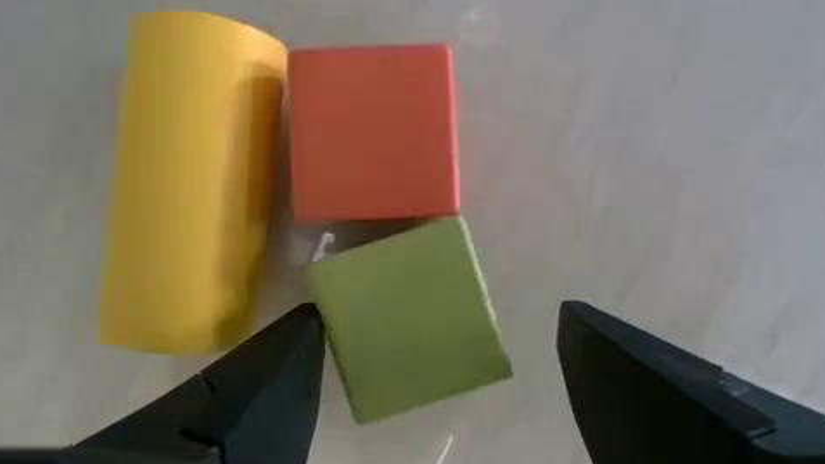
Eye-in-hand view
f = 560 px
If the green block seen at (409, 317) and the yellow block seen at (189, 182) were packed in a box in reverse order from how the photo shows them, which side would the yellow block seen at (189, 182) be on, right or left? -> right
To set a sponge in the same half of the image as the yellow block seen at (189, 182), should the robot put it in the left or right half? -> left
